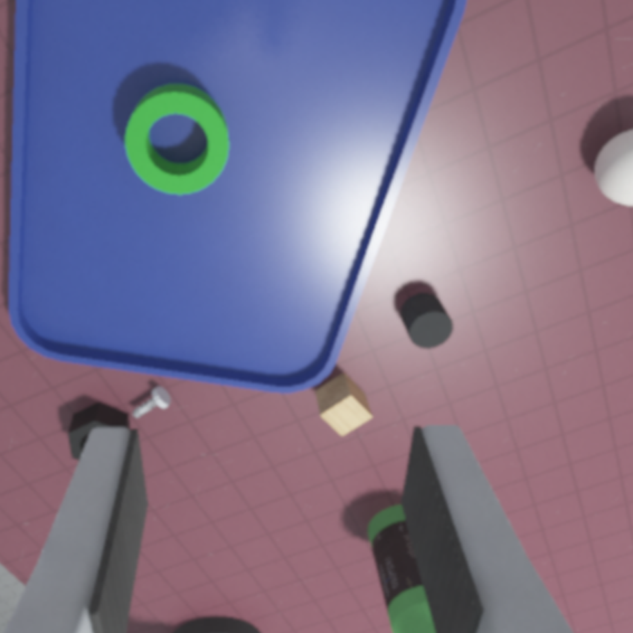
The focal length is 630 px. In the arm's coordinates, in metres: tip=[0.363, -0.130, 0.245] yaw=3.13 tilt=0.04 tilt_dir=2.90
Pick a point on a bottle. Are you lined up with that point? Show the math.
Bottle: at (406, 594)
Spot straight below the gripper: (236, 112)
Offset right in the image: about 0.109 m
Offset up in the image: about -0.319 m
Image right, in the arm's axes = (cos(yaw), sin(yaw)) = (cos(3.13), sin(3.13)) = (-1.000, 0.012)
Image up, in the arm's axes = (-sin(yaw), cos(yaw)) = (-0.012, -1.000)
Move = offset right * image right + offset up * image up = 0.109 * (-1.000, 0.012) + (-0.319) * (-0.012, -1.000) = (-0.105, 0.320) m
Goal = tip + move = (0.363, -0.130) + (-0.105, 0.320) = (0.258, 0.190) m
Distance to move = sqrt((-0.105)^2 + 0.320^2) = 0.337 m
Lined up (within 0.02 m)? 0.337 >= 0.02, so no
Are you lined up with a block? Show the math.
Block: at (342, 404)
Spot straight below the gripper: (236, 112)
Offset right in the image: about 0.063 m
Offset up in the image: about -0.183 m
Image right, in the arm's axes = (cos(yaw), sin(yaw)) = (cos(3.13), sin(3.13)) = (-1.000, 0.012)
Image up, in the arm's axes = (-sin(yaw), cos(yaw)) = (-0.012, -1.000)
Move = offset right * image right + offset up * image up = 0.063 * (-1.000, 0.012) + (-0.183) * (-0.012, -1.000) = (-0.061, 0.184) m
Goal = tip + move = (0.363, -0.130) + (-0.061, 0.184) = (0.302, 0.054) m
Distance to move = sqrt((-0.061)^2 + 0.184^2) = 0.194 m
Lined up (within 0.02 m)? 0.194 >= 0.02, so no
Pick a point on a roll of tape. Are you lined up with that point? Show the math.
Roll of tape: at (172, 170)
Spot straight below the gripper: (236, 112)
Offset right in the image: about -0.036 m
Offset up in the image: about -0.026 m
Image right, in the arm's axes = (cos(yaw), sin(yaw)) = (cos(3.13), sin(3.13)) = (-1.000, 0.012)
Image up, in the arm's axes = (-sin(yaw), cos(yaw)) = (-0.012, -1.000)
Move = offset right * image right + offset up * image up = -0.036 * (-1.000, 0.012) + (-0.026) * (-0.012, -1.000) = (0.036, 0.026) m
Goal = tip + move = (0.363, -0.130) + (0.036, 0.026) = (0.399, -0.104) m
Distance to move = sqrt(0.036^2 + 0.026^2) = 0.044 m
Lined up (within 0.02 m)? 0.044 >= 0.02, so no
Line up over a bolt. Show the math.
Bolt: at (158, 400)
Spot straight below the gripper: (236, 112)
Offset right in the image: about -0.058 m
Offset up in the image: about -0.184 m
Image right, in the arm's axes = (cos(yaw), sin(yaw)) = (cos(3.13), sin(3.13)) = (-1.000, 0.012)
Image up, in the arm's axes = (-sin(yaw), cos(yaw)) = (-0.012, -1.000)
Move = offset right * image right + offset up * image up = -0.058 * (-1.000, 0.012) + (-0.184) * (-0.012, -1.000) = (0.060, 0.183) m
Goal = tip + move = (0.363, -0.130) + (0.060, 0.183) = (0.423, 0.053) m
Distance to move = sqrt(0.060^2 + 0.183^2) = 0.193 m
Lined up already (within 0.02 m)? 0.193 >= 0.02, so no
